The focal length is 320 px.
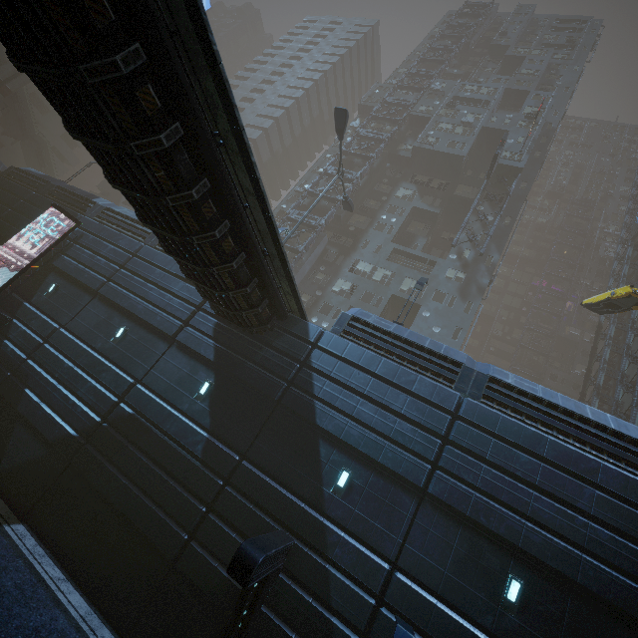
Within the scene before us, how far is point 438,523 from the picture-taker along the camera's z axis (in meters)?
10.0

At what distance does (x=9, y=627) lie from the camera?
316 inches

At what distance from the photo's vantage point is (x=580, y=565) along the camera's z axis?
893 centimetres

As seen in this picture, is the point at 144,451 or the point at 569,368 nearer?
the point at 144,451

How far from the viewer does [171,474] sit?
11.7 m

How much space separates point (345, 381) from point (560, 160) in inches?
3337

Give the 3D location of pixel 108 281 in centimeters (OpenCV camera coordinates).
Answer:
(-1147, -203, 1736)

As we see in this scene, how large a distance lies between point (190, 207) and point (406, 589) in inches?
479

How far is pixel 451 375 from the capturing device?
41.1 ft

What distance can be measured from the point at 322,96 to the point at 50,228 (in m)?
53.6

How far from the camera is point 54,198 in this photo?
73.3 feet

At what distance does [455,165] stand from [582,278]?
38.5 m

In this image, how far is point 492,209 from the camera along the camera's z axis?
3459 cm

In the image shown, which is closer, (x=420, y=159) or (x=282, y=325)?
(x=282, y=325)

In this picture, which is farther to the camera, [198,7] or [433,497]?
[433,497]

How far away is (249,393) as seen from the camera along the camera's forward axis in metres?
13.0

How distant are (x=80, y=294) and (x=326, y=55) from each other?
64.1 m

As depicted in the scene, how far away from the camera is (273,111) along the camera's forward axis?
51.1 meters

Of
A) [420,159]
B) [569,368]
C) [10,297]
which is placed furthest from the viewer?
[569,368]

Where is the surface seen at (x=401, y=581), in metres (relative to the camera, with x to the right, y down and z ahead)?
(2.39, 7.65, 9.29)

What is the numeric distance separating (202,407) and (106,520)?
4883 mm

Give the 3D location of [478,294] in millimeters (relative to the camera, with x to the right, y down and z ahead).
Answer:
(14898, -2274, 29703)

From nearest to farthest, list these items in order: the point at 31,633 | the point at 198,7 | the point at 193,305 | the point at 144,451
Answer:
the point at 198,7 < the point at 31,633 < the point at 144,451 < the point at 193,305
